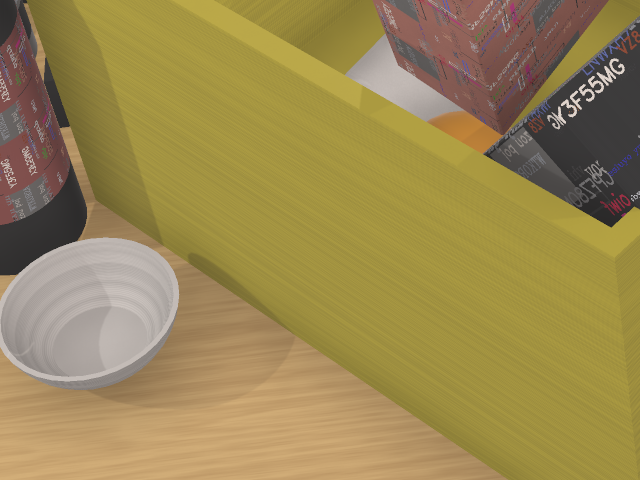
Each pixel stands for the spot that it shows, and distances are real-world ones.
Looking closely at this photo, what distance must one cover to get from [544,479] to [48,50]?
34.7 centimetres

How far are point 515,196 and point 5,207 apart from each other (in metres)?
0.38

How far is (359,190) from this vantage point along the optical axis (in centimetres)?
101.7

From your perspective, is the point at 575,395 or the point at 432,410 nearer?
the point at 575,395

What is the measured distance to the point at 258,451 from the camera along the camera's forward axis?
1133 millimetres

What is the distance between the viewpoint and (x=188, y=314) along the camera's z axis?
3.947 feet

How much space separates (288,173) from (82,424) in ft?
0.64

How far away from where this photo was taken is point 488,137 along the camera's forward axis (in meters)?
1.15

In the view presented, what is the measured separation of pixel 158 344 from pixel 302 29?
251 millimetres

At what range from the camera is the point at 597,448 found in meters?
1.00

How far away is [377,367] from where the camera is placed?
1.13m

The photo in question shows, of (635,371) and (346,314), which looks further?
(346,314)

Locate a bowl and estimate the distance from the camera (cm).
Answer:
(89,313), 121.0 cm

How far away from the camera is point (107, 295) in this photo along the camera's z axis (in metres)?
1.21

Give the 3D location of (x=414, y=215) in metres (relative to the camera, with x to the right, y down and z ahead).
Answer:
(0.041, -0.011, 0.992)

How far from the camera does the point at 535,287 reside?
951mm

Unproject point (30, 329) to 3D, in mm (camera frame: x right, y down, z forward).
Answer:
(-153, 47, 1196)
